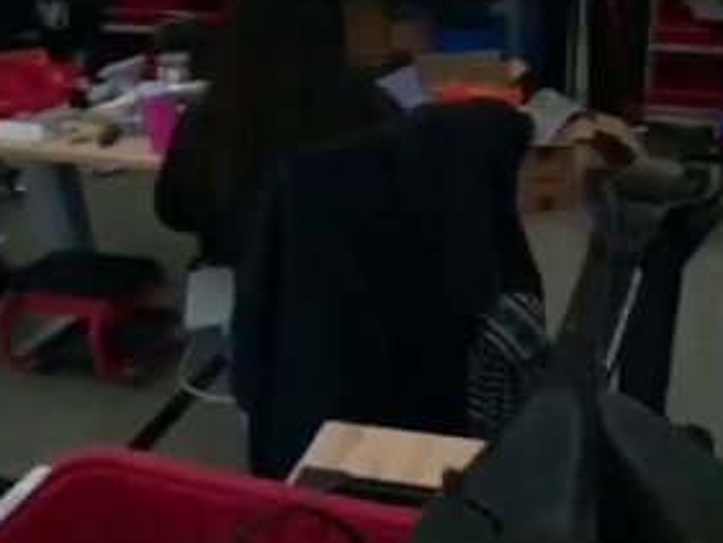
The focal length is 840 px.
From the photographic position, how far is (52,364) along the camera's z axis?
10.114ft

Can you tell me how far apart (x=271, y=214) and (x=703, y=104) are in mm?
3826

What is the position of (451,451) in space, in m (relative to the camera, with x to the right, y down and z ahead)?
(0.114, 0.223, 1.024)

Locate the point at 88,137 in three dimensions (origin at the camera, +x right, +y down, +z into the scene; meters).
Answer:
(-0.772, -0.386, 2.599)

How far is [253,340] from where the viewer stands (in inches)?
52.34

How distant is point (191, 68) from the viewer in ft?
9.887

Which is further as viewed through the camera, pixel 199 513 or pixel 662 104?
pixel 662 104

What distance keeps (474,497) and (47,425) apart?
2894mm

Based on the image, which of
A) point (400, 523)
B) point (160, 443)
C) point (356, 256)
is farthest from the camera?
point (160, 443)

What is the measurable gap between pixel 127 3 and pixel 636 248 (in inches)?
223.77

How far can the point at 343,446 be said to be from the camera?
1.059 m

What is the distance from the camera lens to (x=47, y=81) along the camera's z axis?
2.852m

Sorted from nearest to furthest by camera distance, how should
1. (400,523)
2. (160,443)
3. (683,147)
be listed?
(400,523) < (160,443) < (683,147)

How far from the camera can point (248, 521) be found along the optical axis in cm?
66.0

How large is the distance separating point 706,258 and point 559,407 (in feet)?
12.138

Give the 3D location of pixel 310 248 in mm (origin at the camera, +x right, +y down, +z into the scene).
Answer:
(-66, -32, 1210)

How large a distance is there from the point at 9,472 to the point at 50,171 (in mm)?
1018

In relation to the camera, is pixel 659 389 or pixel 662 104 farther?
pixel 662 104

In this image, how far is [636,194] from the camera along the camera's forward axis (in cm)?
64.5

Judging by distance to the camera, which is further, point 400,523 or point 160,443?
point 160,443

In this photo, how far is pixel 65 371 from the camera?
9.980ft

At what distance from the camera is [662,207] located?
2.059ft

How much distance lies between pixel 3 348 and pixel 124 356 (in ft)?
1.213
